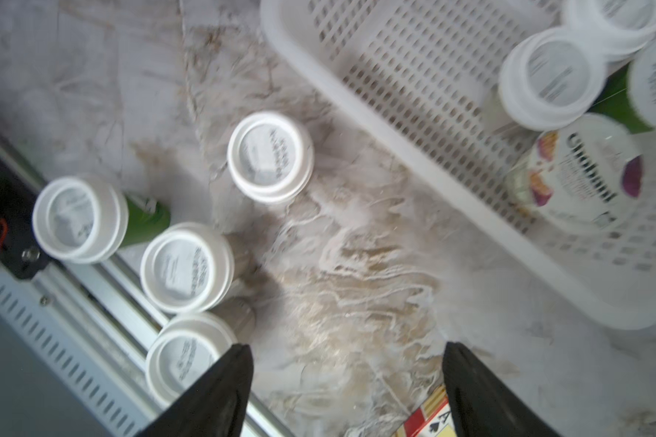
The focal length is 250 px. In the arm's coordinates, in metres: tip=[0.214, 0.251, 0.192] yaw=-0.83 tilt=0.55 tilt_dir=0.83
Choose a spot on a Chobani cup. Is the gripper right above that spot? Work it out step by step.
Chobani cup: pixel (87, 220)
Going straight down, the gripper lands at: (359, 278)
Offset right in the image ~ -0.236 m
Offset up in the image ~ 0.053 m
Image right, in the arm's axes = (cos(yaw), sin(yaw)) = (cos(-0.83), sin(-0.83)) = (0.675, -0.738)
Image up, in the arm's axes = (-sin(yaw), cos(yaw)) = (0.738, 0.675)
Move = offset right * image right + offset up * image up = -0.236 * (0.675, -0.738) + 0.053 * (0.738, 0.675) = (-0.120, 0.210) m
New position = tip + move = (0.214, 0.251) + (-0.120, 0.210) = (0.094, 0.461) m
Distance to move = sqrt((-0.120)**2 + 0.210**2) = 0.242 m
Lined up (within 0.02 m)? 0.242 >= 0.02, so no
